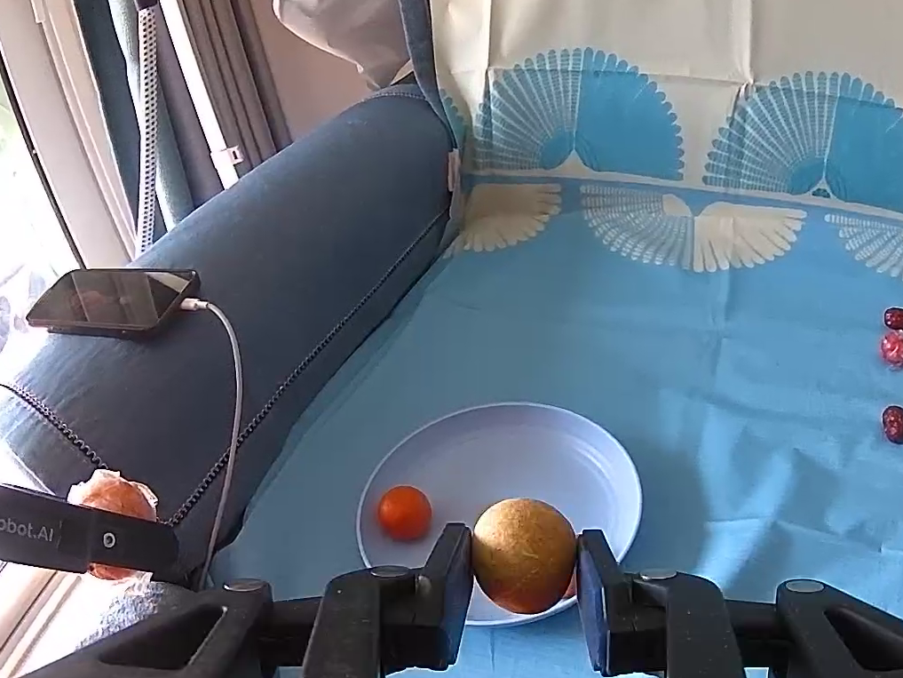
Query: Would it be wrong to say the phone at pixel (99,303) is in the left half of the picture?
Result: no
Query: Which appears later when sweeping across the photo from left to right, the small orange fruit at pixel (405,512) or the phone?
Result: the small orange fruit
Query: With y pointing up, when moving the mouse from the phone to the small orange fruit at pixel (405,512), is the vertical offset negative or positive?
Result: negative
